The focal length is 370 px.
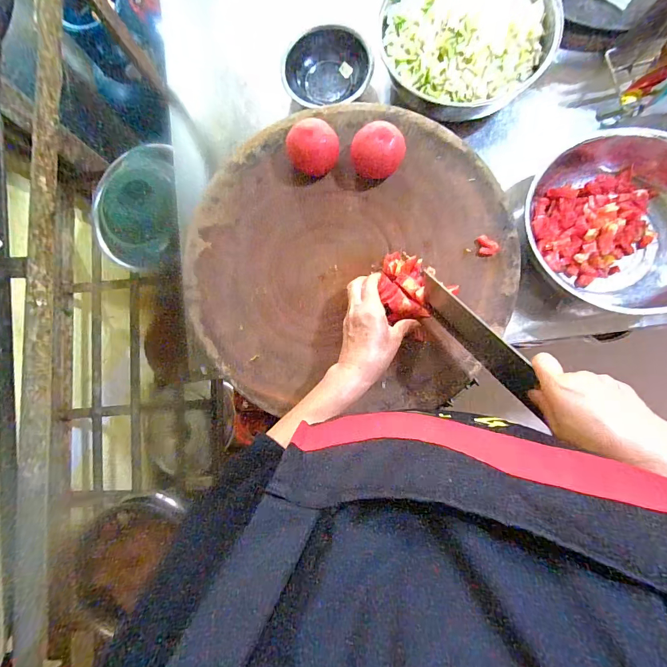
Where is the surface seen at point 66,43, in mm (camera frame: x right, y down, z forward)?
(-644, -701, 890)

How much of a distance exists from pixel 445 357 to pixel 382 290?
0.126 meters

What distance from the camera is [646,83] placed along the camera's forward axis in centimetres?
54.1

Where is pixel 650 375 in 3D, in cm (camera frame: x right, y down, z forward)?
(110.9, 14.7, 129.1)

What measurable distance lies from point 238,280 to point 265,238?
0.240 feet

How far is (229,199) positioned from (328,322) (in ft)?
0.783

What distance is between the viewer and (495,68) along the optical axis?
52.7 centimetres

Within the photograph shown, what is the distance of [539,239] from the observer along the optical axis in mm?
556

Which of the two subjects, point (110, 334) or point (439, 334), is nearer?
point (439, 334)

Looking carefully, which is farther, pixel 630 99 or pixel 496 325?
pixel 630 99

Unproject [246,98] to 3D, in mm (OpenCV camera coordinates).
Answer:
(-154, -418, 656)

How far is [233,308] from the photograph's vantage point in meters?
0.537

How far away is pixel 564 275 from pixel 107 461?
121.9cm

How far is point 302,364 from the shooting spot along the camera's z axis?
526 millimetres

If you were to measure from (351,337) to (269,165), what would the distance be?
30.1cm

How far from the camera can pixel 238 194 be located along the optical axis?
55.4 cm

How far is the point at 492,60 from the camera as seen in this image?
0.523 meters

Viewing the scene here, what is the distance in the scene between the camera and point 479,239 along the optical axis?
0.513m

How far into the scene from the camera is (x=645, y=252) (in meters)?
0.551

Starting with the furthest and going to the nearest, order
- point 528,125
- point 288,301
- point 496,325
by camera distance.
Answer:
point 528,125 > point 288,301 > point 496,325

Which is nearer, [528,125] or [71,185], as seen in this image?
[528,125]

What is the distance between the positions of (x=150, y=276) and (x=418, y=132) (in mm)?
644

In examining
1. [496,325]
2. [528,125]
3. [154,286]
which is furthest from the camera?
[154,286]
